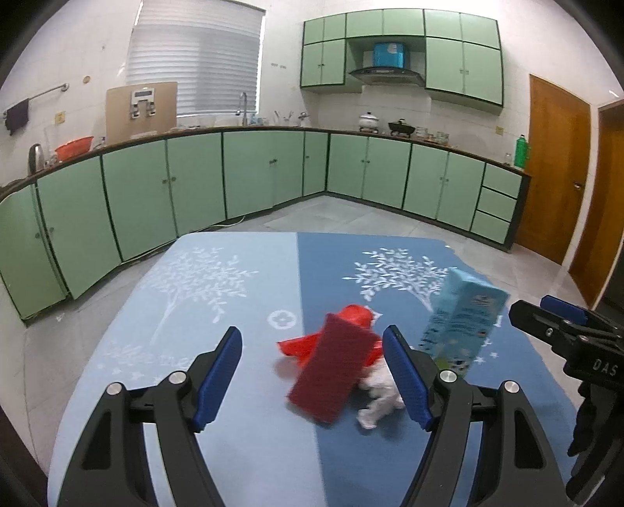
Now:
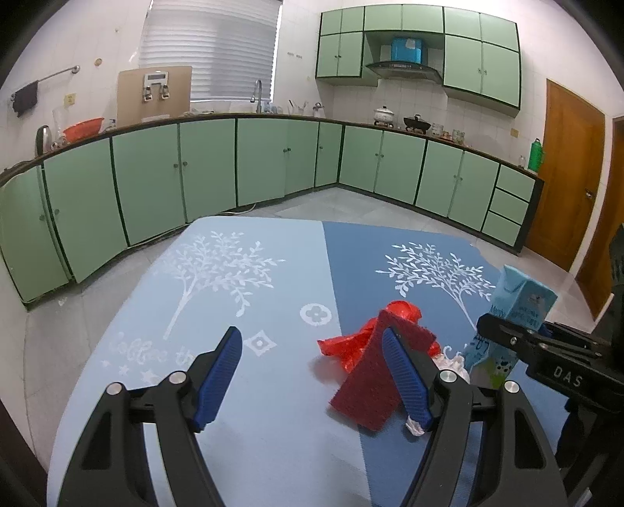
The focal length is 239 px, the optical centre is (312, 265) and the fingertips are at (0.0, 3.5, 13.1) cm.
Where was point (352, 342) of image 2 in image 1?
[307, 343]
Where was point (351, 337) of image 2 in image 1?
[304, 338]
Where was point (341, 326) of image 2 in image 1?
[305, 329]
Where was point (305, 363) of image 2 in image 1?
[270, 363]
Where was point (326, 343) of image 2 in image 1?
[283, 344]
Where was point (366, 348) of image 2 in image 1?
[316, 348]
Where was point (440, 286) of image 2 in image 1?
[407, 288]
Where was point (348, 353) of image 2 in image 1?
[306, 353]
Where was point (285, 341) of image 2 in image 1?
[253, 344]
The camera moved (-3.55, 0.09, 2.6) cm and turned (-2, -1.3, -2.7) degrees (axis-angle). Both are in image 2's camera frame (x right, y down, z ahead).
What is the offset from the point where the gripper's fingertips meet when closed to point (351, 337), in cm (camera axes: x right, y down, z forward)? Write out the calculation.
In image 1: (304, 338)
Lens distortion: small
Without the rotation = (304, 338) rotated by (2, 1.3, 2.7) degrees = (306, 329)
Shift in x = 306 − 351 = -45 px
Pixels from centre = 306 − 312 = -6 px
Depth = (focal length × move right − pixels from centre × move ahead) ÷ shift = (239 × (-3.55) − (-6) × 2.6) ÷ (-45) = (-848.45 − (-15.6)) ÷ (-45) = -832.85 ÷ (-45) = 18.5 cm
Right of the camera ≈ 3.1 cm
Down from the camera ≈ 5.8 cm
Offset = (right, down, depth) − fingertips = (3.1, 5.8, 18.5) − (0.0, 3.5, 13.1) = (3.1, 2.3, 5.4) cm
Between the fingers? no
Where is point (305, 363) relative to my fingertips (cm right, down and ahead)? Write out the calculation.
In image 1: (270, 363)
Lens distortion: too large to triangulate
Depth ≈ 19.7 cm
Right of the camera ≈ -0.6 cm
Down from the camera ≈ 8.6 cm
Offset = (right, down, depth) − fingertips = (-0.6, 8.6, 19.7) − (0.0, 3.5, 13.1) = (-0.6, 5.1, 6.6) cm
Between the fingers? no
